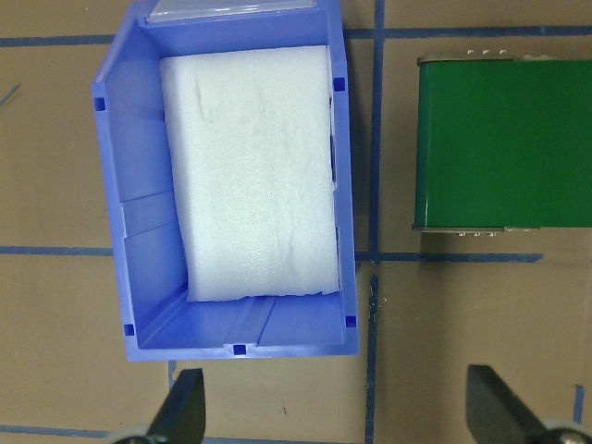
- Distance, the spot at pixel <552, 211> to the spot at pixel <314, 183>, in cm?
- Around 22.6 cm.
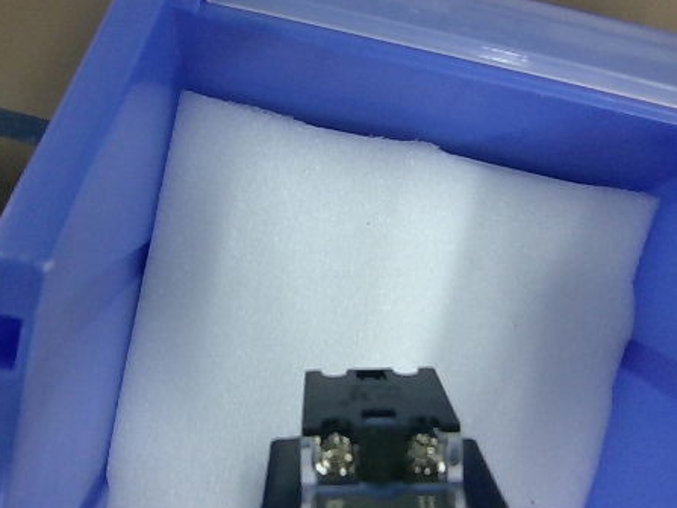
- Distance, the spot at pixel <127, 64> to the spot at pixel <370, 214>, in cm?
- Around 11.0 cm.
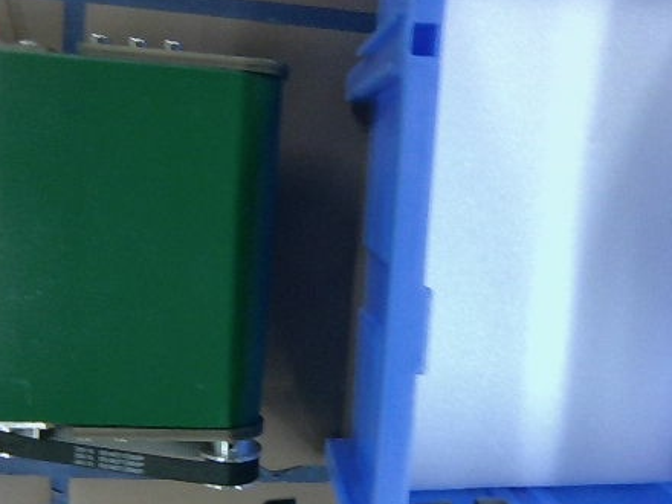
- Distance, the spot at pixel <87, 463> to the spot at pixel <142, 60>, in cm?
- Around 17.4 cm.
